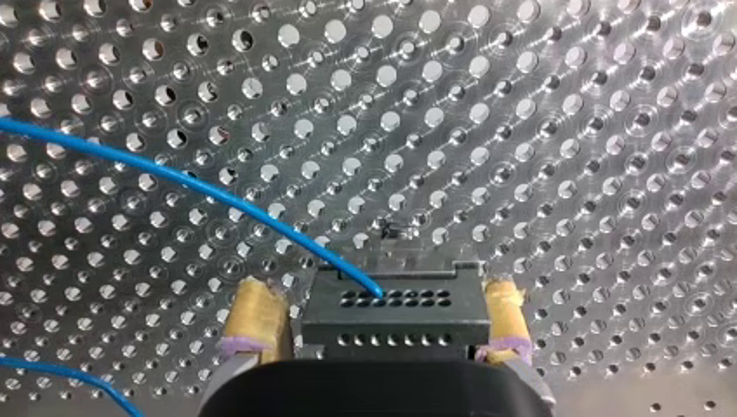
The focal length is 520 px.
What's the depth of the spot at (497, 112) in this frame? In inches, please. Answer in JSON.

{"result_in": 9.1}

Tell me the distance from the viewpoint to the spot at (58, 346). In inches, please. Answer in JSON.

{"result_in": 11.8}

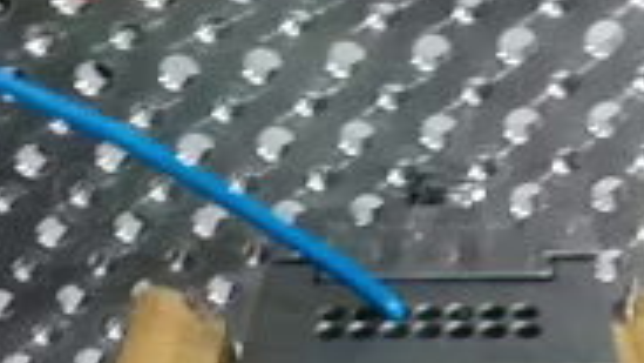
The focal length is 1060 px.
What's the depth of the spot at (234, 121) in this frame? In inches, please. Answer in JSON.

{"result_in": 10.0}

Tell me the distance from the viewpoint to the spot at (255, 65). In inches, please. Answer in JSON.

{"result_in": 9.8}

